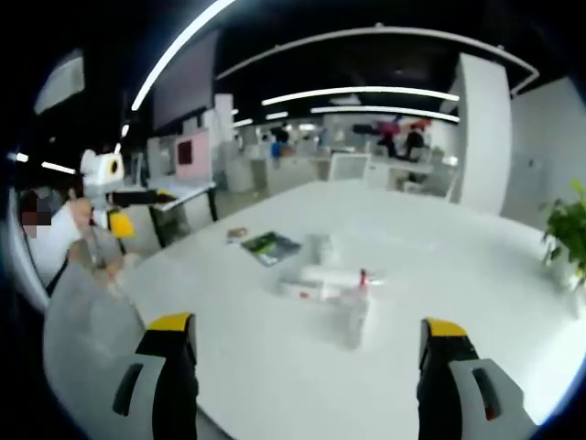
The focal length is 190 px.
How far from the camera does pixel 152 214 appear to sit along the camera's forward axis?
1.33 metres

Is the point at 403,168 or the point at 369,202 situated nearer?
the point at 369,202

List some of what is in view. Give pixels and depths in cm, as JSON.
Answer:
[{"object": "bottle", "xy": [357, 310], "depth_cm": 29.0}, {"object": "pale container", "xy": [319, 247], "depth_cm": 49.9}, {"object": "white tube", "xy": [331, 276], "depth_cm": 36.2}, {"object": "small brown sachet", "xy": [235, 234], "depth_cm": 60.3}, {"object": "green packet", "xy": [270, 245], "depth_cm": 53.4}]

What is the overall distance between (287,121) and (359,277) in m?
5.10

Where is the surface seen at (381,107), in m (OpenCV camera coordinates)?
(1.892, -3.027, 3.890)

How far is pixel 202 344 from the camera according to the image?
24.9 cm

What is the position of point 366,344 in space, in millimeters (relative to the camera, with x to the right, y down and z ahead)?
(95, 177, 253)

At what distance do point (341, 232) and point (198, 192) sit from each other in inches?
22.15

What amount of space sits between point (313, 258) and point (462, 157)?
9.243 feet

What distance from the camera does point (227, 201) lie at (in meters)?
3.37

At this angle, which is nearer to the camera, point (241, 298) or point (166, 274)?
point (241, 298)

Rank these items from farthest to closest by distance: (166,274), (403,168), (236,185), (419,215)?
(236,185)
(403,168)
(419,215)
(166,274)

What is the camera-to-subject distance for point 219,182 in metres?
3.91

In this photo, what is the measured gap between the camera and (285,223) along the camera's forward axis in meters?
0.67

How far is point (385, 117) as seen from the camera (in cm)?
394.8

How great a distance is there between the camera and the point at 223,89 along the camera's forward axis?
136.18 inches

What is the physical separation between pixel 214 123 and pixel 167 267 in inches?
165.83

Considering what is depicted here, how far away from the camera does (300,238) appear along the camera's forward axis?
0.57m
